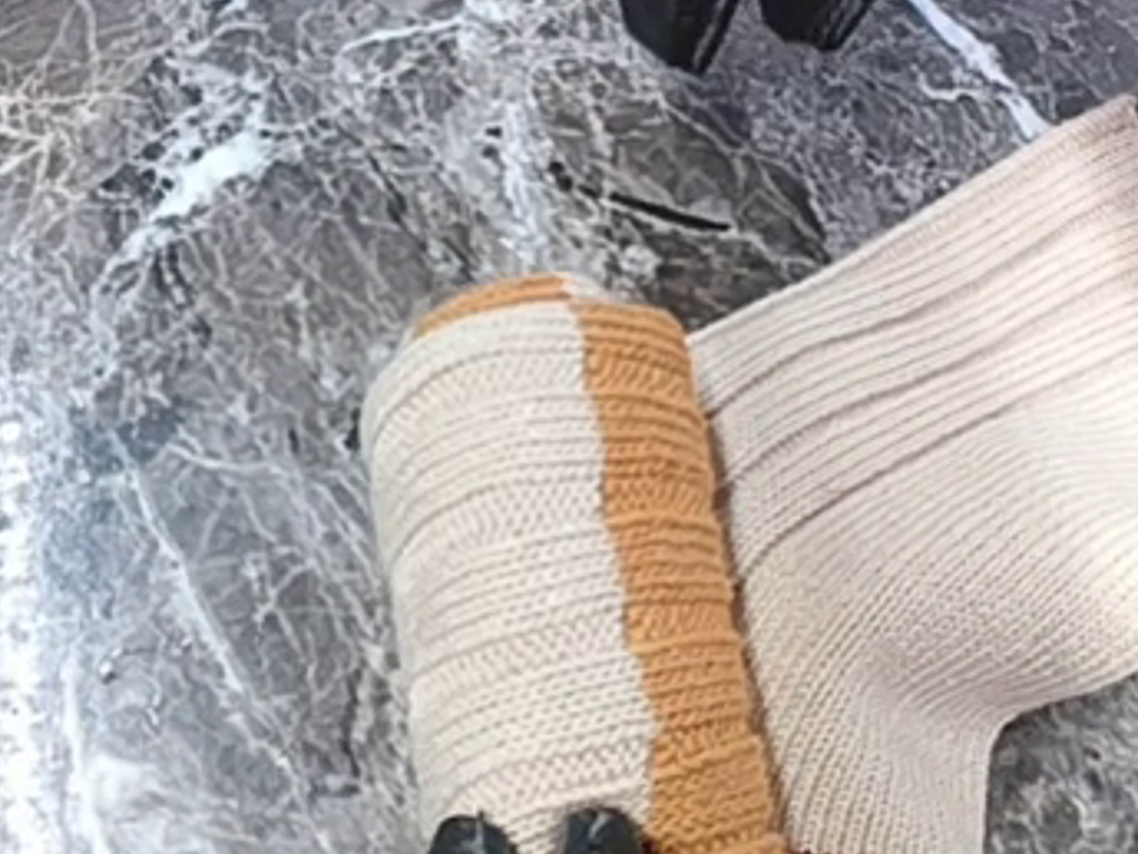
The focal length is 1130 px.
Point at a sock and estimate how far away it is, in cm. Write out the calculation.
Pixel: (537, 441)
Edges: (414, 744), (741, 661)
Apparent span = sqrt((741 - 414)**2 + (744 - 661)**2) = 337 px
Actual span ~ 3.1 cm
Depth = focal length * actual span / apparent span = 1130 * 3.1 / 337 = 10.4 cm
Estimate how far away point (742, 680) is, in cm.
10.3
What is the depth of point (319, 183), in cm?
15.6
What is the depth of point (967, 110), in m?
0.174
